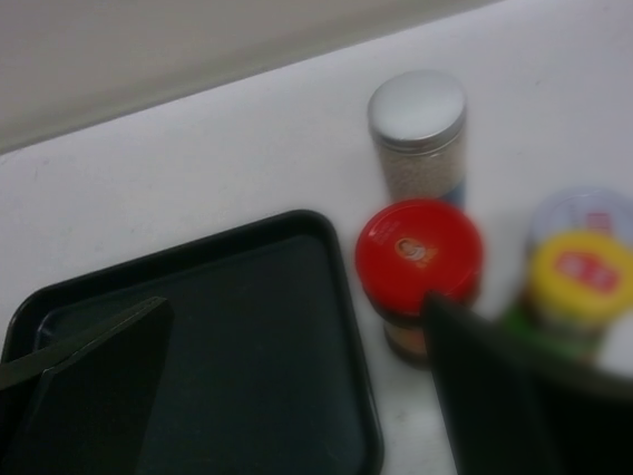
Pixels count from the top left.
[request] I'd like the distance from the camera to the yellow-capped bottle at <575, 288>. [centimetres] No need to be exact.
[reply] 14 cm.
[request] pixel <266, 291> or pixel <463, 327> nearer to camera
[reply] Pixel <463, 327>.
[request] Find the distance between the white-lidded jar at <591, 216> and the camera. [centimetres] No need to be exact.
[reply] 25 cm.
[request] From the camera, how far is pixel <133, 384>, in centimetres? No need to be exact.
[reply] 12 cm.
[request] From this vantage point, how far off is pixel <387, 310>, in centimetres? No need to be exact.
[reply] 23 cm.
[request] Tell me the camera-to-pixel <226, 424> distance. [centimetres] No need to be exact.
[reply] 34 cm.
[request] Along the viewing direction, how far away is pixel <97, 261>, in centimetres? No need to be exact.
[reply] 47 cm.
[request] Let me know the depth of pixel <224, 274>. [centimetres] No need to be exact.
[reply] 42 cm.
